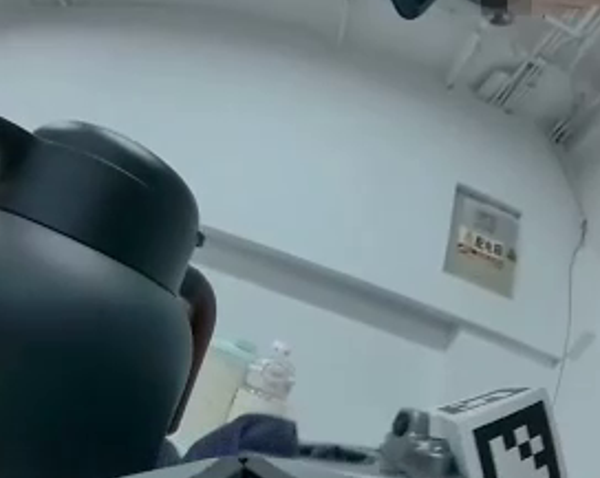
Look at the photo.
| depth to pixel 100,67 | 2.01 meters. |
| depth to pixel 215,95 | 2.00 meters. |
| depth to pixel 177,73 | 2.04 meters. |
| depth to pixel 508,322 | 1.77 meters. |
| depth to pixel 274,5 | 2.22 meters. |
| depth to pixel 371,276 | 1.73 meters. |
| lens-to-pixel 294,170 distance | 1.88 meters. |
